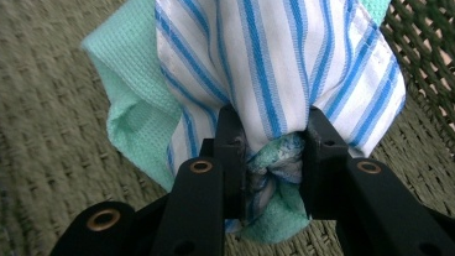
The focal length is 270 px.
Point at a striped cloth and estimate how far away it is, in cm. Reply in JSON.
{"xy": [272, 48], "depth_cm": 8.6}
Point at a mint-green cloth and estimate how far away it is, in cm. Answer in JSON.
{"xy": [120, 43], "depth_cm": 10.8}
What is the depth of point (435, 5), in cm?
14.2
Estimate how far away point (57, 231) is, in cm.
15.2
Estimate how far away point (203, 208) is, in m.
0.056
